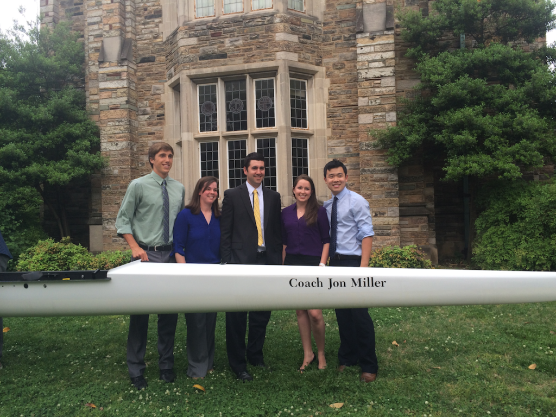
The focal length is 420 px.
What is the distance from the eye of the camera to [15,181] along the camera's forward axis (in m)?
8.69

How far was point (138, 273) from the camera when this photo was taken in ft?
10.1

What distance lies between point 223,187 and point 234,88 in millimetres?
2023

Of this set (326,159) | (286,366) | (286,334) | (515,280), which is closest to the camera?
(515,280)

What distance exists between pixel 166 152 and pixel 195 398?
77.2 inches

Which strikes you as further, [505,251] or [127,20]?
[127,20]

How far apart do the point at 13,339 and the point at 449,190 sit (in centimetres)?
844

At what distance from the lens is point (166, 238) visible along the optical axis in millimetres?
3500

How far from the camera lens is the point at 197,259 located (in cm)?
353

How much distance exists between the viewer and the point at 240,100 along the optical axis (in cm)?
852

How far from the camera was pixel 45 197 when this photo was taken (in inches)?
380

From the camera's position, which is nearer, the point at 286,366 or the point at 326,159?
the point at 286,366

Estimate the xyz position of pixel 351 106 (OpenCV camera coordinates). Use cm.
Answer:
(148, -206, 849)

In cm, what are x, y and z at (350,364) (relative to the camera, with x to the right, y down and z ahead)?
(63, 135, 362)

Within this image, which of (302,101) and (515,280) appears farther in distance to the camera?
(302,101)

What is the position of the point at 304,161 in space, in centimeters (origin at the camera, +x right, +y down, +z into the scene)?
(55, -96, 859)

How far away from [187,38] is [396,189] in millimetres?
5173

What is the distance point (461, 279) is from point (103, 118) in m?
8.28

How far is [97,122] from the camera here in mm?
9453

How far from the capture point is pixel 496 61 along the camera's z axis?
783 cm

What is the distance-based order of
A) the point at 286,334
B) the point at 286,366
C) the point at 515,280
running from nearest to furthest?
the point at 515,280 → the point at 286,366 → the point at 286,334

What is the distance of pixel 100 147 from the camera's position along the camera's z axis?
9562 millimetres

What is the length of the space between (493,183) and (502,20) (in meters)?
3.19
